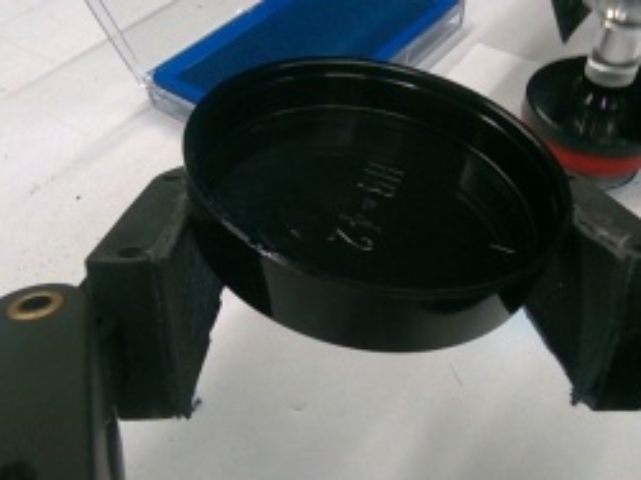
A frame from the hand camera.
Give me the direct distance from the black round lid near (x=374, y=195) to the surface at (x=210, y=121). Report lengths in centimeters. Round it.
3 cm

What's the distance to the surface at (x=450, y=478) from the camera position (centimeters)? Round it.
14 cm

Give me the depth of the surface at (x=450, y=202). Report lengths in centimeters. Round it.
10 cm

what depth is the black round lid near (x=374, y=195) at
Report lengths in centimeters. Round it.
10 cm

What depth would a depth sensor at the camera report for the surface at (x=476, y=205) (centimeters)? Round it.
10 cm

